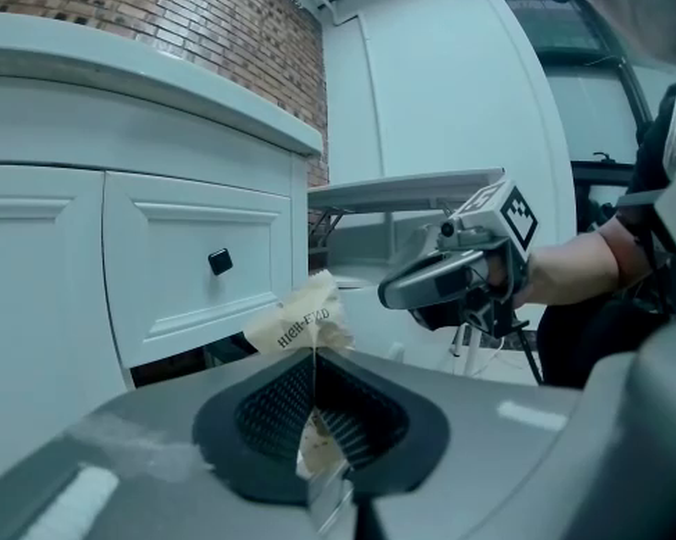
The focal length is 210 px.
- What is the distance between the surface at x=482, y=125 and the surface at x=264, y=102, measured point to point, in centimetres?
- Close to 116.4 cm.
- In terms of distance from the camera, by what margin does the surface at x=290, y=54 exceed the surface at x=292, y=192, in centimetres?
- Roughly 45.5 cm farther from the camera.
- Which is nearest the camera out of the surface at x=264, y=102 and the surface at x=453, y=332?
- It looks like the surface at x=264, y=102 is nearer.
